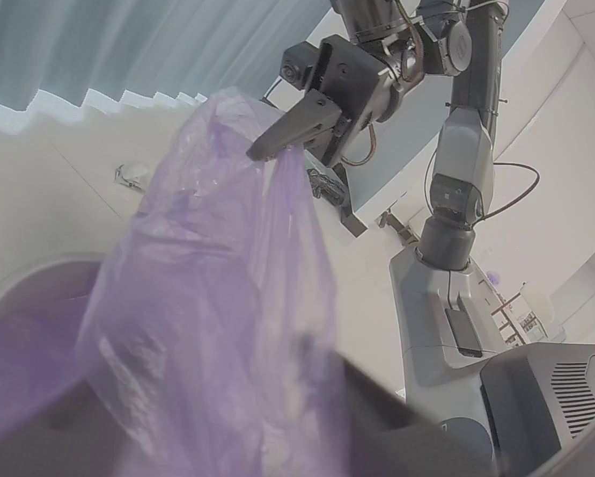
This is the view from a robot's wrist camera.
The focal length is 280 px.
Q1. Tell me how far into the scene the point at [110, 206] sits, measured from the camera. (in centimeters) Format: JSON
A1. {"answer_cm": 54.6}

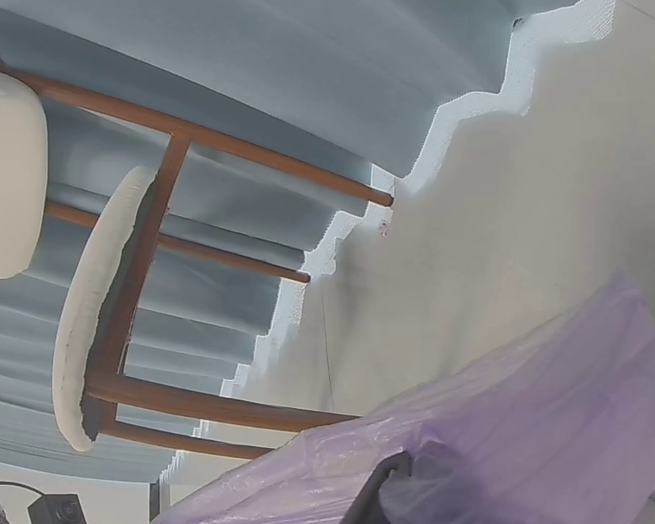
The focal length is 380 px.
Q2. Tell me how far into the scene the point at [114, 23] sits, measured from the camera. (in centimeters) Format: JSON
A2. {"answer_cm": 42.7}

